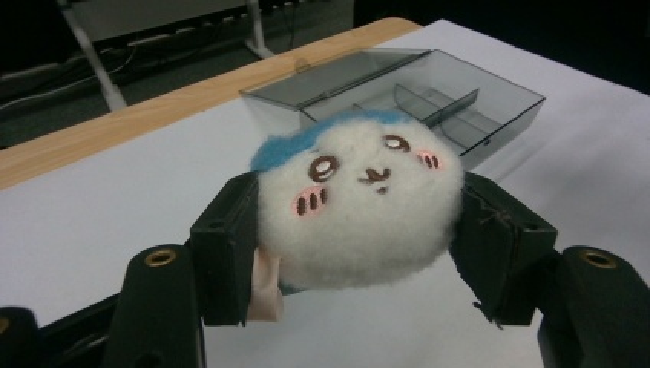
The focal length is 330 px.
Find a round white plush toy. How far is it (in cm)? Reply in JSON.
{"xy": [359, 178], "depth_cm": 7.3}
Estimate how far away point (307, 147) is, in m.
0.079
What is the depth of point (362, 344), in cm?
19.2
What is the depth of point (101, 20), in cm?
135.3
